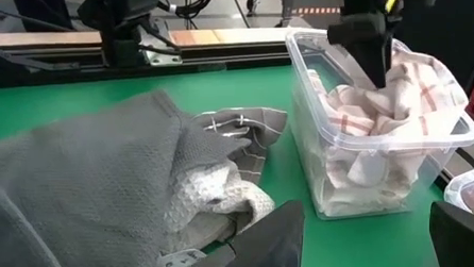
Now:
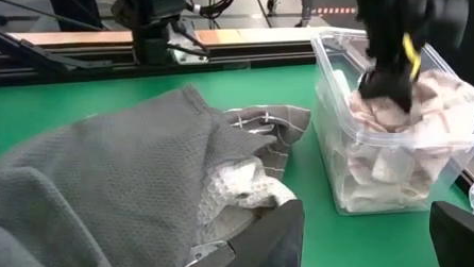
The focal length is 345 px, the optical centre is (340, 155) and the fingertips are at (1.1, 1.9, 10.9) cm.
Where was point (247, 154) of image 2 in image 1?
[219, 158]
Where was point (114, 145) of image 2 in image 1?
[75, 152]
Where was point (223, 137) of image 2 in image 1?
[195, 142]
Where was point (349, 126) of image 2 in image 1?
[326, 129]
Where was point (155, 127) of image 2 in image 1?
[121, 132]
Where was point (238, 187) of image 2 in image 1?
[210, 193]
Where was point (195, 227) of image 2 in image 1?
[163, 235]
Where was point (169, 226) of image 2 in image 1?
[134, 236]
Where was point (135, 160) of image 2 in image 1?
[98, 167]
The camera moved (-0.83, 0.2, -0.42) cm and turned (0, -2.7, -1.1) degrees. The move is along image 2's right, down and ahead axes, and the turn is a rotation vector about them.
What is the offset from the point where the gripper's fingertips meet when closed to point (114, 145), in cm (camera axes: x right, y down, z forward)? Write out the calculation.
Match in image 1: (75, 152)
Lens distortion: small
Corrected for the turn = (75, 152) rotated by (0, 2.7, 1.1) degrees = (100, 147)
Shift in x = 100 - 114 = -14 px
Pixels from centre = 100 - 340 = -240 px
Depth = (focal length * move right - pixels from centre * move ahead) / shift = (345 * (-0.83) - (-240) * (-0.42)) / (-14) = (-286.35 - 100.8) / (-14) = -387.15 / (-14) = 27.7 cm
Right of the camera ≈ -18.4 cm
Down from the camera ≈ -0.8 cm
From the fingertips = (right, down, depth) - fingertips = (-18.4, -0.8, 27.7) - (1.1, 1.9, 10.9) = (-19.5, -2.7, 16.8) cm
Between the fingers? no
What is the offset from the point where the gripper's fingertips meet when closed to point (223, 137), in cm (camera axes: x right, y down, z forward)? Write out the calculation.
Match in image 1: (195, 142)
Lens distortion: small, but there's too little parallax to triangulate reliably
Depth by eye ≈ 30.6 cm
Right of the camera = (x - centre x) * depth / focal length = (223 - 340) * 30.6 / 345 = -10.4 cm
Down from the camera = (y - centre y) * depth / focal length = (137 - 155) * 30.6 / 345 = -1.6 cm
From the fingertips = (right, down, depth) - fingertips = (-10.4, -1.6, 30.6) - (1.1, 1.9, 10.9) = (-11.5, -3.5, 19.7) cm
Between the fingers? no
